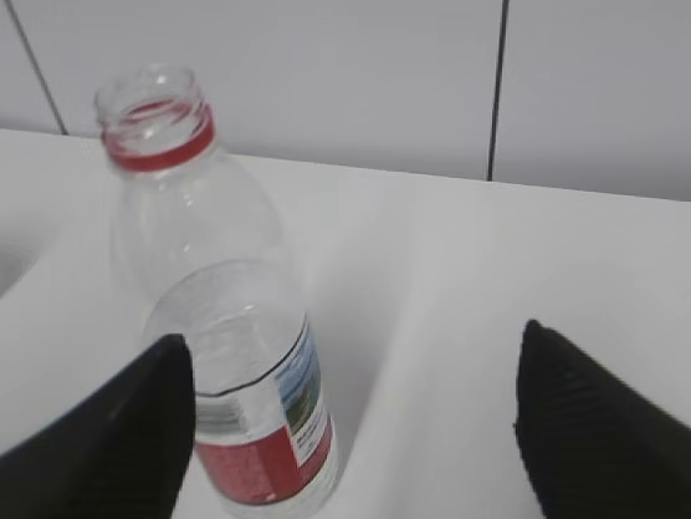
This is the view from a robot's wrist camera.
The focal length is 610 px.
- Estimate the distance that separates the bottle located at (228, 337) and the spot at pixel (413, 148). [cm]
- Looks like 33.5 cm.
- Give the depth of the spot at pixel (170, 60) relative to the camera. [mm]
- It's 506 mm away.
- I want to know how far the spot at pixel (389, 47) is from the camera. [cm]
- About 44.4 cm from the camera.
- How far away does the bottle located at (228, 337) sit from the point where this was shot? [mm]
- That's 206 mm.
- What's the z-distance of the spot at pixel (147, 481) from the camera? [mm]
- 94 mm from the camera.
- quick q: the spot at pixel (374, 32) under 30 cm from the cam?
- No
